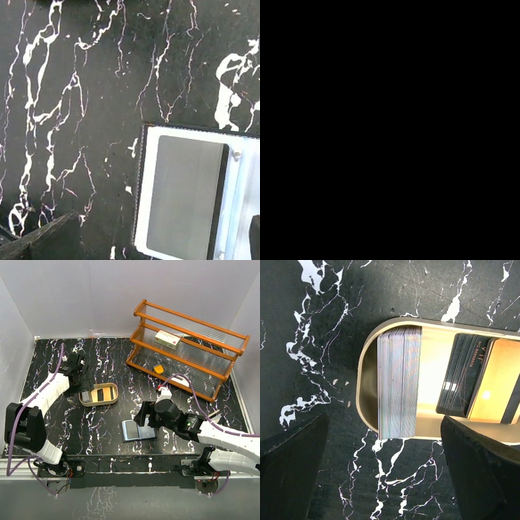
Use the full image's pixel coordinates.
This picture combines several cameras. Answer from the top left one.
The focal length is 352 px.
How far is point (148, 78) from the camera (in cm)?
27.2
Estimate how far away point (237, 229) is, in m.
0.231
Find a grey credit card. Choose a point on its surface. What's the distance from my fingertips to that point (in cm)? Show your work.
Where the fingertips would meet: pixel (164, 220), depth: about 14.9 cm
Grey credit card: pixel (181, 198), depth: about 24.9 cm
Ahead = object depth - fingertip depth = 24.9 - 14.9 = 10.0 cm
Right of the fingertips: about 0.7 cm
Down from the fingertips: about -0.5 cm
Distance = sqrt(ahead^2 + right^2 + down^2) = sqrt(10.0^2 + 0.7^2 + (-0.5)^2) = 10.0 cm
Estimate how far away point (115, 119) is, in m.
0.291
